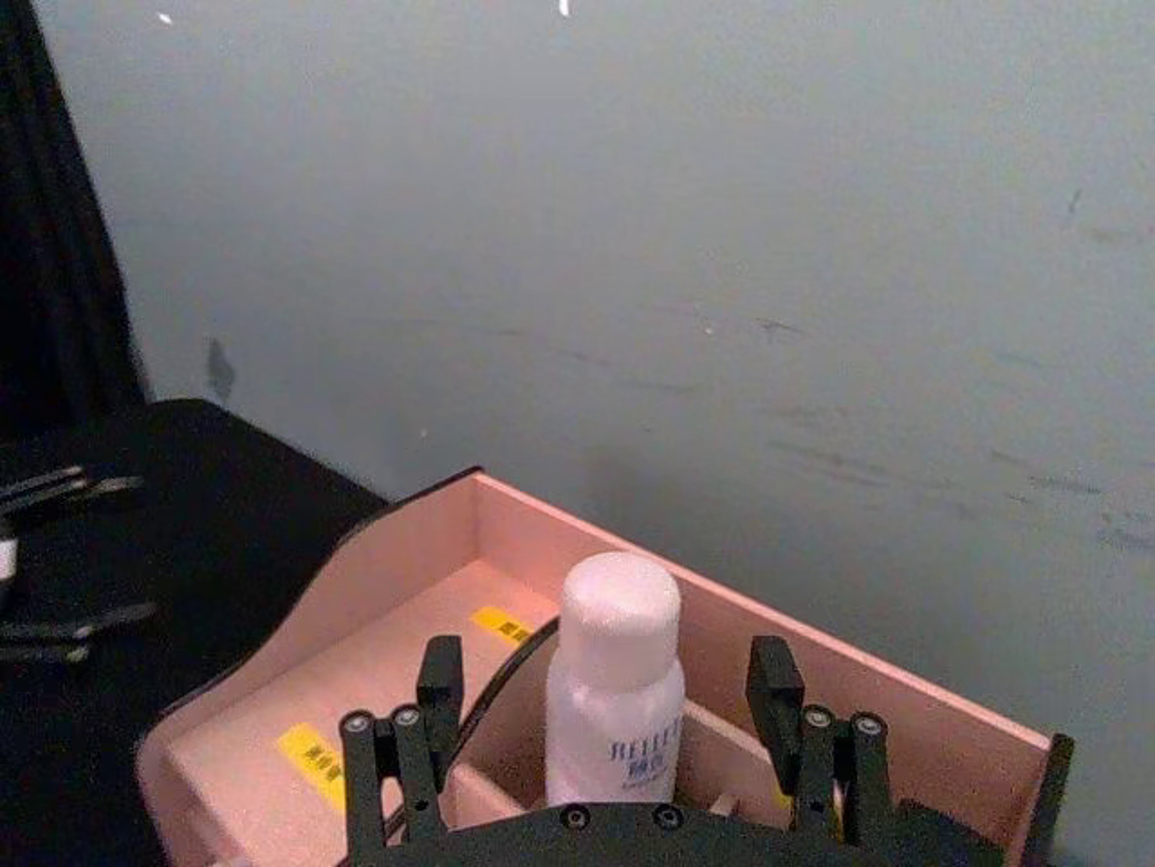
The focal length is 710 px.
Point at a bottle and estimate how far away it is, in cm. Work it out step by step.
Location: (614, 694)
Edge pixels: (547, 679), (684, 679)
Apparent span = 684 - 547 = 137 px
True span ≈ 4.2 cm
Depth = focal length × true span / apparent span = 710 × 4.2 / 137 = 21.8 cm
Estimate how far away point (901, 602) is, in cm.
34.7
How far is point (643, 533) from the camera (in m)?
0.44
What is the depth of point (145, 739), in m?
0.28
